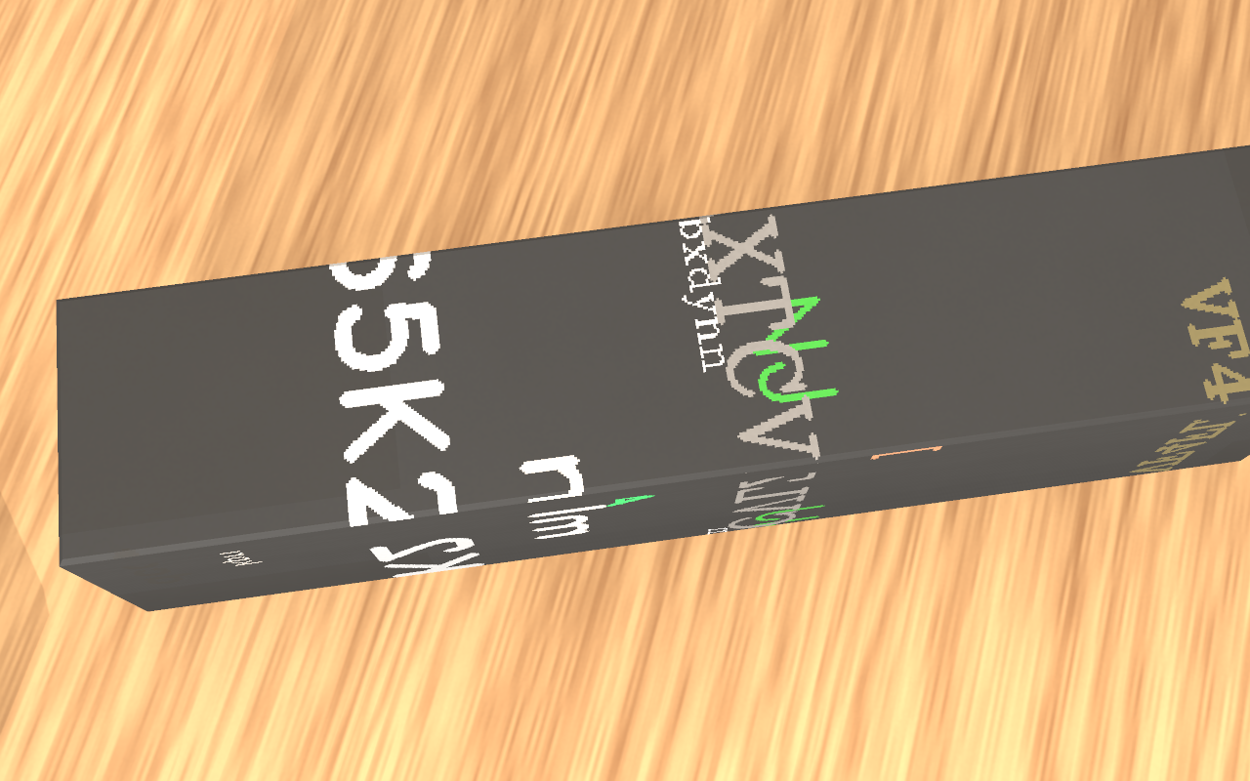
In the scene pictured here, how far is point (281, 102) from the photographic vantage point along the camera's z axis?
0.273m

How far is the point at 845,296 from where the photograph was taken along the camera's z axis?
0.215 metres

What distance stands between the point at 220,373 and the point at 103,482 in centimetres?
2.3

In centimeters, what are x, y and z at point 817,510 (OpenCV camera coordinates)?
(3.3, 2.0, 23.8)

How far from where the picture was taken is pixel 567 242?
219 millimetres

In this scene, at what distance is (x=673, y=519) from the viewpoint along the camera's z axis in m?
0.230

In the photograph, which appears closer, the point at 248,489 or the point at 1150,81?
the point at 248,489

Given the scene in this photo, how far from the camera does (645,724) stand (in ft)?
0.771

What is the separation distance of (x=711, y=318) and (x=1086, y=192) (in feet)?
0.206

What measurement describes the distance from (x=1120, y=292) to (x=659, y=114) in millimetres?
97

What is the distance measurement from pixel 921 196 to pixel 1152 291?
0.038 m

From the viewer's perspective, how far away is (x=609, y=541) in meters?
0.239

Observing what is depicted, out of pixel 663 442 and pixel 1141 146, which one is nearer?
pixel 663 442

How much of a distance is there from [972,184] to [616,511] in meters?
0.076

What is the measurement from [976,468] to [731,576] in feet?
0.151

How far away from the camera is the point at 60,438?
20.9cm

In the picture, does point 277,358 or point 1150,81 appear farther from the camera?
point 1150,81

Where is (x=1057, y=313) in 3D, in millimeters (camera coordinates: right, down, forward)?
(66, -12, 214)

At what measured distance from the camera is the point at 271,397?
21.1cm

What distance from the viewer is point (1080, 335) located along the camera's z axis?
0.699 feet

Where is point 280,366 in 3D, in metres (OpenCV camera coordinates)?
(-0.052, -0.004, 0.212)
